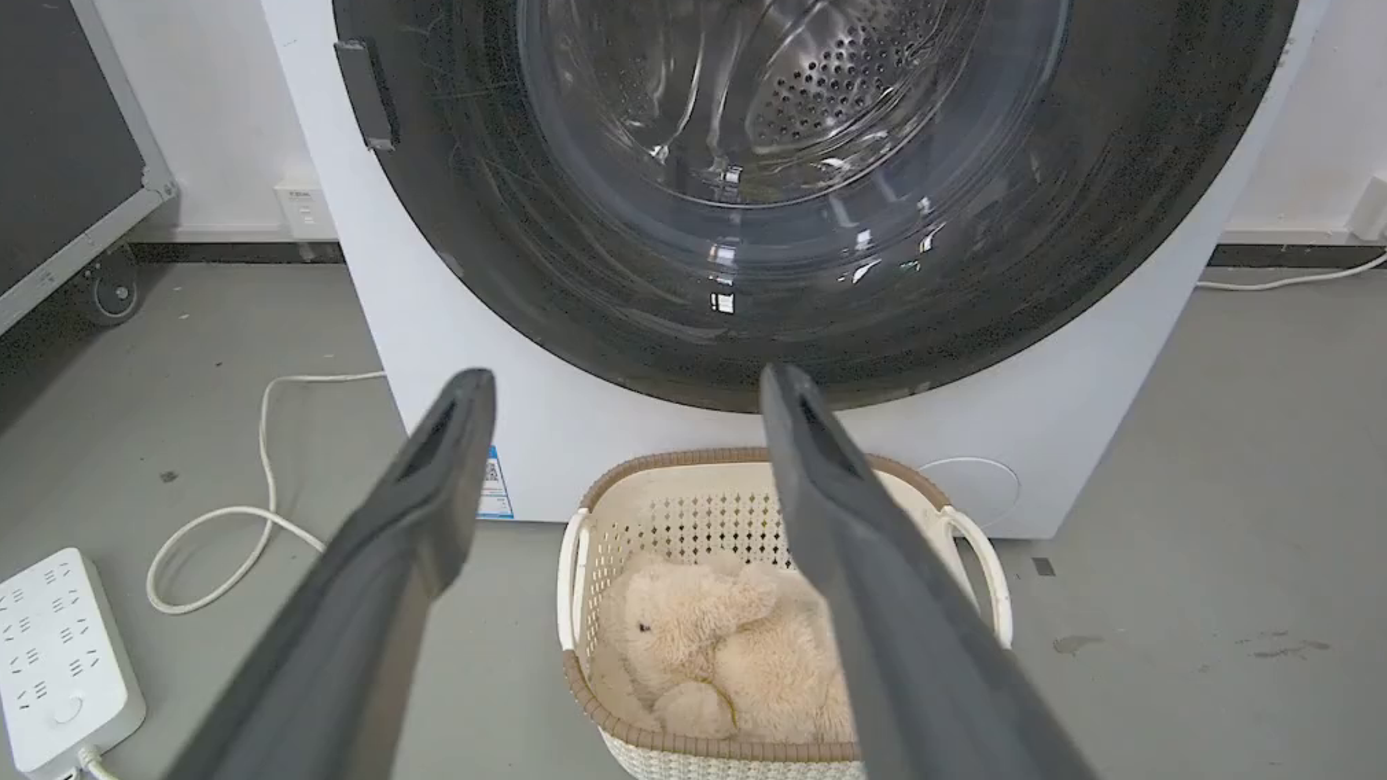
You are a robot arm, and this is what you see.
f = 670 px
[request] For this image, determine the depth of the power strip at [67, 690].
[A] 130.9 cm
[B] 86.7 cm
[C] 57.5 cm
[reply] C
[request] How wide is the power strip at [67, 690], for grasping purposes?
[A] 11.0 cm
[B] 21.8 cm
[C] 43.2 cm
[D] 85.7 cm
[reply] A
